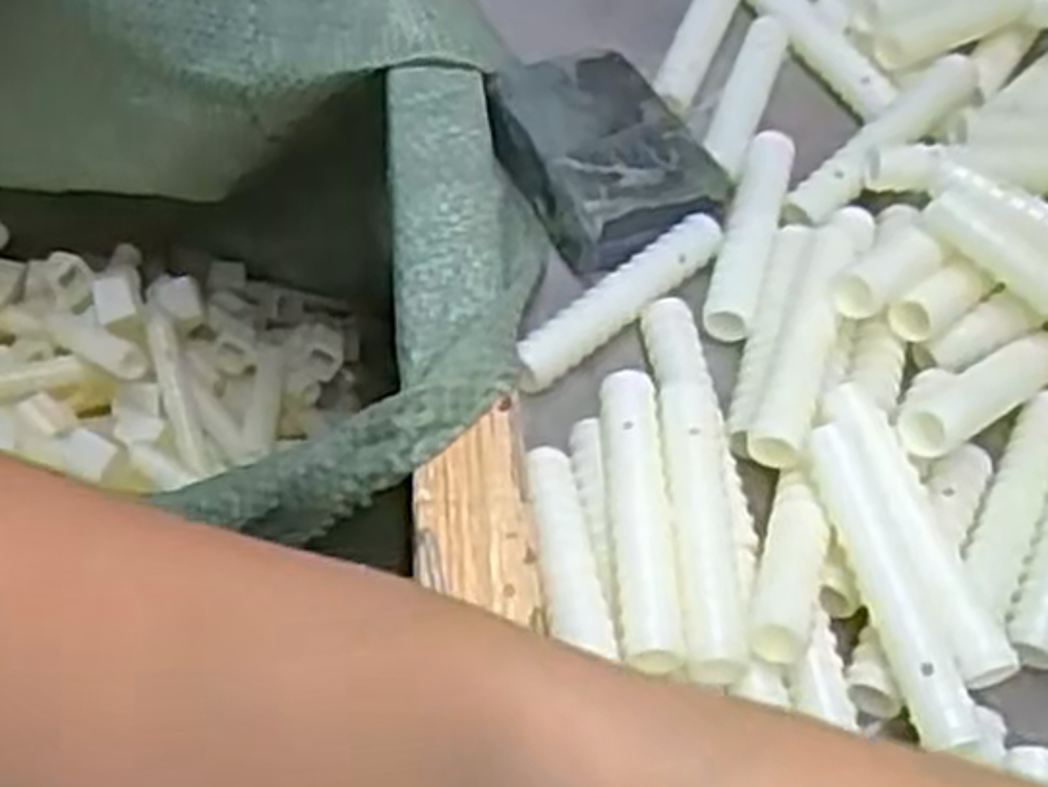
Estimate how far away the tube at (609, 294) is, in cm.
37.9
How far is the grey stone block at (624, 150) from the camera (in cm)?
41.4
